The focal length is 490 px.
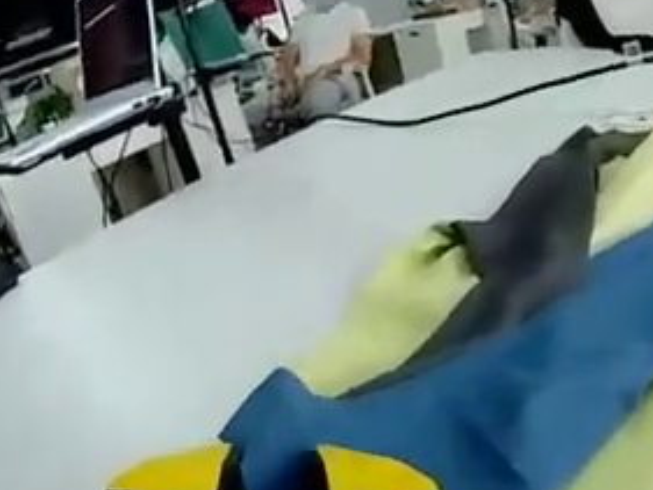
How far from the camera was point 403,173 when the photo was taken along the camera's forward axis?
0.44 m

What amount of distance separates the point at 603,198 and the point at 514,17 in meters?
3.90

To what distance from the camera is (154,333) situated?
0.29 m

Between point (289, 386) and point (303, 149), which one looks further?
point (303, 149)

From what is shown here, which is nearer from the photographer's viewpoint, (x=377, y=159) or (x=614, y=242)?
(x=614, y=242)

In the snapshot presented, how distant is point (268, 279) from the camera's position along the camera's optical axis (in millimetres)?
319

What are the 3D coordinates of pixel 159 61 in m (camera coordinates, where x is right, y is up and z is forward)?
(-0.240, 0.268, 0.649)

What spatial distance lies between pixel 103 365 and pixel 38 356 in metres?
0.07

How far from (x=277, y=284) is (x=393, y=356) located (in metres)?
0.12

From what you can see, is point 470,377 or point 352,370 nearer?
point 470,377

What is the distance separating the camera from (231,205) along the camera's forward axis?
48.3 cm

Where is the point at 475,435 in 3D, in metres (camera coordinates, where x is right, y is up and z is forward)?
(0.048, -0.060, 0.142)

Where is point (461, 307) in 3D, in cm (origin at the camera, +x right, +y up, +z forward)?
(6.0, -2.8, 21.1)

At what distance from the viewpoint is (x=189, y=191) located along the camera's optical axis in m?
0.58

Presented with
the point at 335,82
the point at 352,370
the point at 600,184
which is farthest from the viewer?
the point at 335,82

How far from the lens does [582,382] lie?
0.480 ft

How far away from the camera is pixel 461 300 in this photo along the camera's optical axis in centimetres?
21.7

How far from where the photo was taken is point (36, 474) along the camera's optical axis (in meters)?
0.19

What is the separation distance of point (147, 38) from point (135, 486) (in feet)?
2.30

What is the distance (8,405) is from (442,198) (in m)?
0.33

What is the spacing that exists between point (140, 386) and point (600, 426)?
216 mm

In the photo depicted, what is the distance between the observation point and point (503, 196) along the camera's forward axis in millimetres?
337

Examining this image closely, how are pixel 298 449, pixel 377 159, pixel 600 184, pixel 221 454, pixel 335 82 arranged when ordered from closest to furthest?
1. pixel 221 454
2. pixel 298 449
3. pixel 600 184
4. pixel 377 159
5. pixel 335 82
